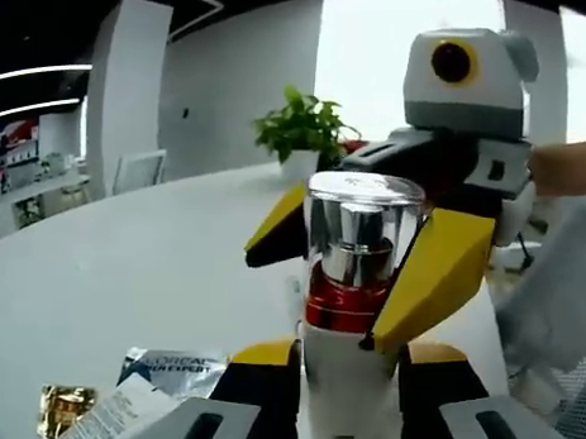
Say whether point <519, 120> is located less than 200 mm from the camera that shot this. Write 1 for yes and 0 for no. 1
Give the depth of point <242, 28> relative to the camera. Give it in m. It's 2.372 m away.
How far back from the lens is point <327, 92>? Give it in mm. It's 2201 mm away.
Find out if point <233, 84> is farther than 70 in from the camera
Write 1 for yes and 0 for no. 1
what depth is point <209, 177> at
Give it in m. Its depth is about 1.210 m.
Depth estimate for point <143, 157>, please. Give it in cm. Roughly 109.5 cm from the viewpoint.
